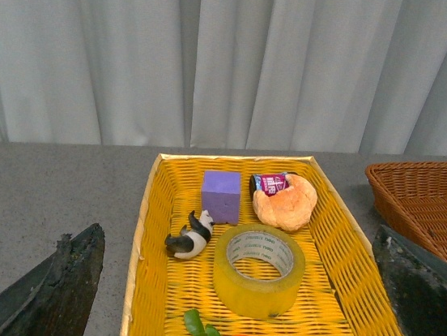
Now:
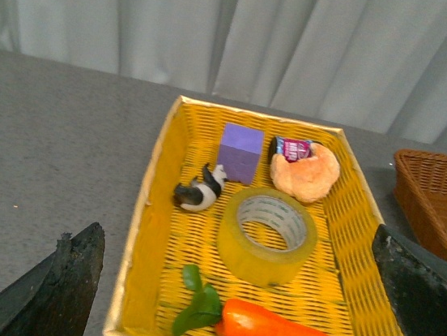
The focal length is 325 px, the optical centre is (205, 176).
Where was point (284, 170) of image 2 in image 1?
[265, 204]
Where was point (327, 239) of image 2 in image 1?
[319, 261]
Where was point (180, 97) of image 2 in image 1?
[160, 155]
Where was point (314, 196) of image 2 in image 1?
[298, 222]
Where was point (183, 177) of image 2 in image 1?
[173, 228]
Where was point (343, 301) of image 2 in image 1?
[344, 319]
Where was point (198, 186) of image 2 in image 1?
[188, 234]
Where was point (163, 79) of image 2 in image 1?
[142, 141]
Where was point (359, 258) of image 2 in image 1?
[350, 274]
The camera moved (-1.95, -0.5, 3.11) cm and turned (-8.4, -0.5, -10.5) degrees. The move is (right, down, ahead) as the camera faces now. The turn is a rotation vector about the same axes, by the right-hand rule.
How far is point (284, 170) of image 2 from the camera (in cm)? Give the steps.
Same point in image 1: (265, 204)
Lens distortion: small
With the camera's turn undone = (265, 204) rotated by (8.4, 0.5, 10.5) degrees = (266, 167)
Parallax in x = 266 − 284 = -18 px
Pixels from centre = 266 − 205 = 61 px
Depth = (focal length × move right − pixels from centre × move ahead) / parallax = (325 × (-1.95) − 61 × 3.11) / (-18) = (-633.75 − 189.71) / (-18) = -823.46 / (-18) = 45.7 cm
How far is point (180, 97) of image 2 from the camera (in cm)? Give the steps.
Same point in image 1: (160, 155)
Lens distortion: small
With the camera's turn undone = (160, 155) rotated by (8.4, 0.5, 10.5) degrees = (171, 99)
Parallax in x = 171 − 180 = -9 px, too small to triangulate
Depth ≈ 52.4 cm
